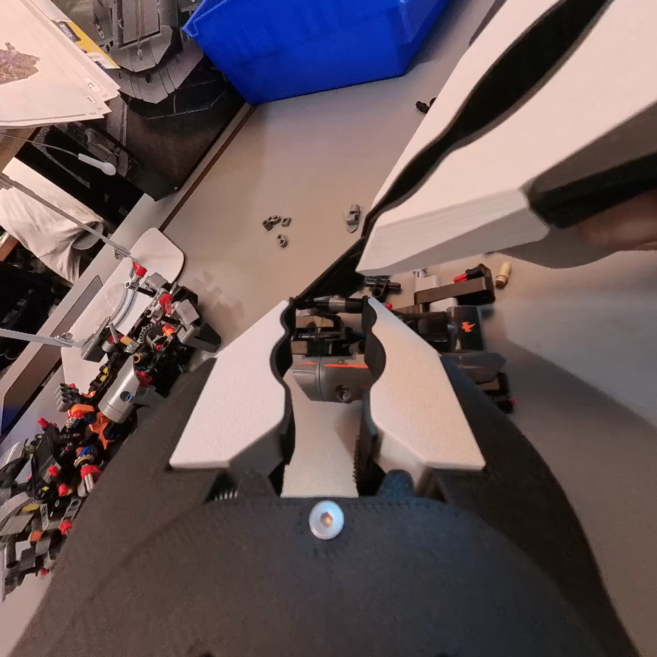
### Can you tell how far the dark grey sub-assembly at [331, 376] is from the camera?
13.9 cm

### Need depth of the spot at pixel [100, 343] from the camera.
26.4 cm

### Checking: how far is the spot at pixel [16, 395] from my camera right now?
43.0 cm

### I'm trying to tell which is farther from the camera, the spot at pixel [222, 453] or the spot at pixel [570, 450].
The spot at pixel [570, 450]

